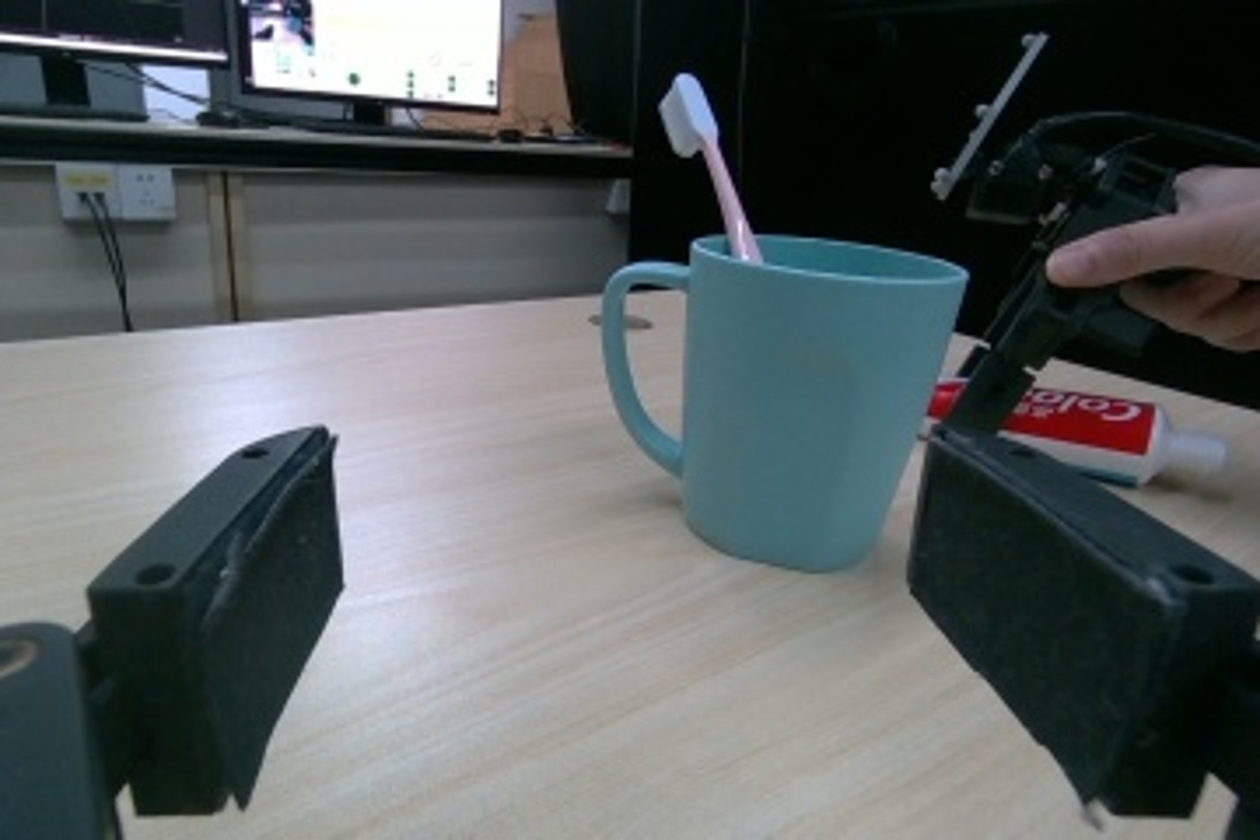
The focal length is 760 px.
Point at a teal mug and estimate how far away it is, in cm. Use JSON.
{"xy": [813, 404], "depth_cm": 23.0}
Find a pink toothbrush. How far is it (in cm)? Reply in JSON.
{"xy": [705, 138], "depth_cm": 28.5}
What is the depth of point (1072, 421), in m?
0.342
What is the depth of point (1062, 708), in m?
0.072
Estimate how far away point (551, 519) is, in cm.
28.0
